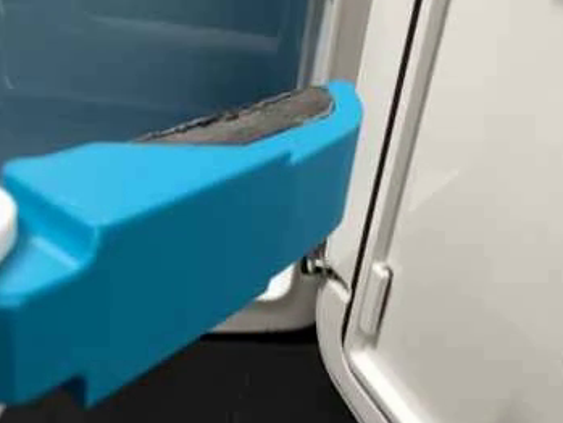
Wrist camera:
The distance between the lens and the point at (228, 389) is 0.348 metres.
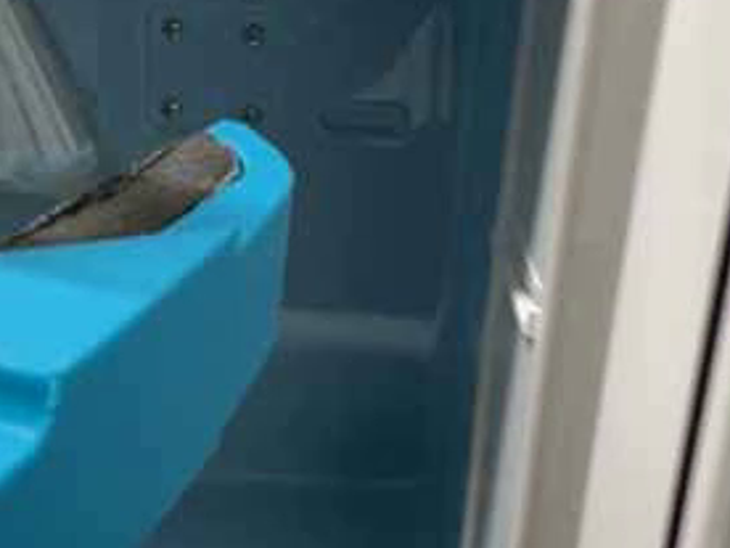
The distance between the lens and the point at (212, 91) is 0.439 metres.
